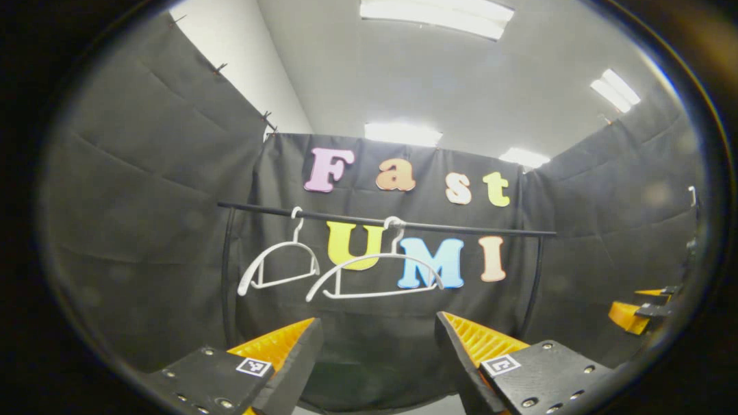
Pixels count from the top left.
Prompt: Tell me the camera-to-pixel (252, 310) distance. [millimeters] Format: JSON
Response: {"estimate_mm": 960}

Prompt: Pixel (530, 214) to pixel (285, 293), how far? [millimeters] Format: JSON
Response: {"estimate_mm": 1481}

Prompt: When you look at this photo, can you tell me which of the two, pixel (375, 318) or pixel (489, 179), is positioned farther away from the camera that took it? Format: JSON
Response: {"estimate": "pixel (489, 179)"}

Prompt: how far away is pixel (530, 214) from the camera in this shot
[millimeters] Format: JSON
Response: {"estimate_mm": 1037}

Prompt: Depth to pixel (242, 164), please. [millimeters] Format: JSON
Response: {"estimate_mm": 1186}

